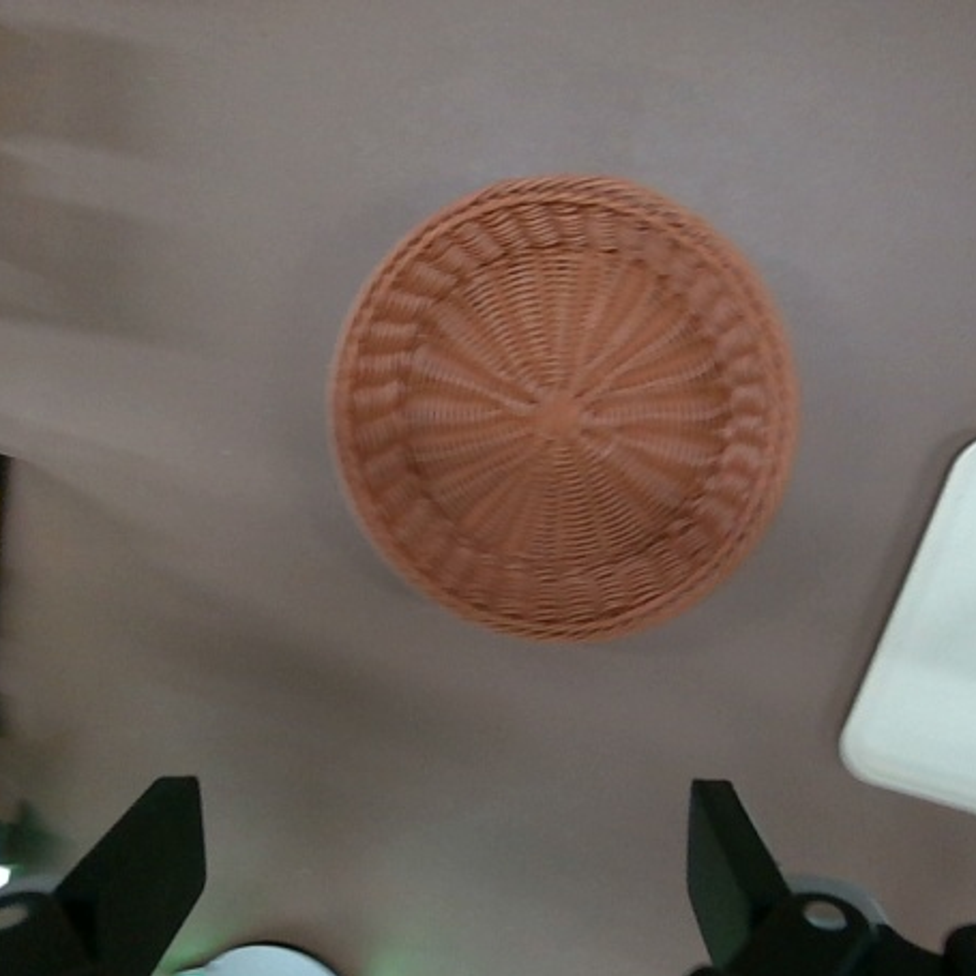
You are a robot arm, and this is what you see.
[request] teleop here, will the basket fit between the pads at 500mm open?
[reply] Yes.
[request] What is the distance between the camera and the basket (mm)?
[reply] About 566mm from the camera.
